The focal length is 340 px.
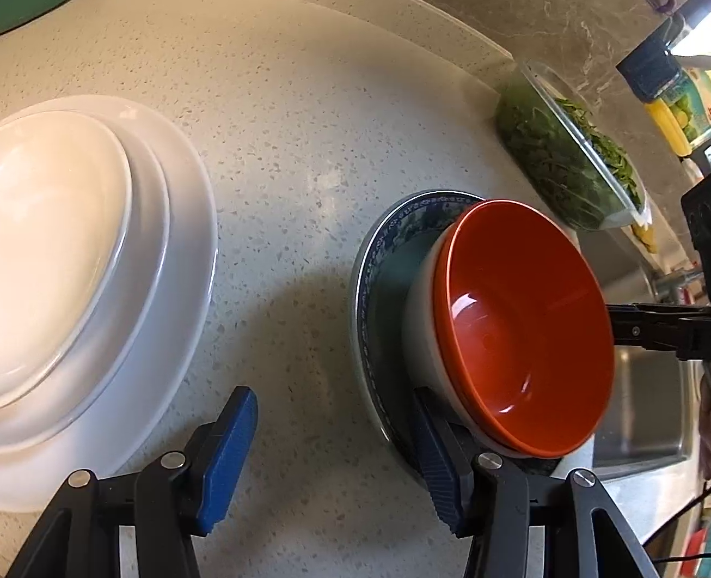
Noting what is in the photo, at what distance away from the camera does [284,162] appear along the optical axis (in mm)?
198

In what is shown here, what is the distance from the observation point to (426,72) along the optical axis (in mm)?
337

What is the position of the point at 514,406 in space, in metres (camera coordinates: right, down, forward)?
(0.079, 0.055, 0.145)

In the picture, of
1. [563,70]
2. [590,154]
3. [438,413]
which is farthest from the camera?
[563,70]

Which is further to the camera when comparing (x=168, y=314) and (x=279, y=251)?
(x=279, y=251)

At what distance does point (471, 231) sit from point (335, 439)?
11.4cm

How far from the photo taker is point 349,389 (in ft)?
0.523

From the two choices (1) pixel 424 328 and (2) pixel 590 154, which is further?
(2) pixel 590 154

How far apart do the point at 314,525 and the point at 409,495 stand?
0.171ft

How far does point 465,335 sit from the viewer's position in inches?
6.03

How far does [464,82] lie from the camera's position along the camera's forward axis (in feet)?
1.231

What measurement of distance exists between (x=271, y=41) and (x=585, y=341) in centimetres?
34.9

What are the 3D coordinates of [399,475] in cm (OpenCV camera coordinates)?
(2.3, 9.3, 15.2)

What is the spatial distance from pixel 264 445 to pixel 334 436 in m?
0.033

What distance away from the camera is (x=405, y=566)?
5.23 inches

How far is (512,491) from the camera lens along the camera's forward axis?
60mm

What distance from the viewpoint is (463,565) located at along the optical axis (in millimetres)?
144

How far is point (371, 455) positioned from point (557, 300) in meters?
0.126

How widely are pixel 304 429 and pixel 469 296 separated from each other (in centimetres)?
10.2

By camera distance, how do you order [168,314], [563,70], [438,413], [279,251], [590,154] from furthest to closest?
[563,70], [590,154], [279,251], [168,314], [438,413]

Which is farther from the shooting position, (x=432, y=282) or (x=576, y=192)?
(x=576, y=192)

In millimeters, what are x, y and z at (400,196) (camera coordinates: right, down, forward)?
(31, -63, 226)

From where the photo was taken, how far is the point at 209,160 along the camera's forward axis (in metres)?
0.176
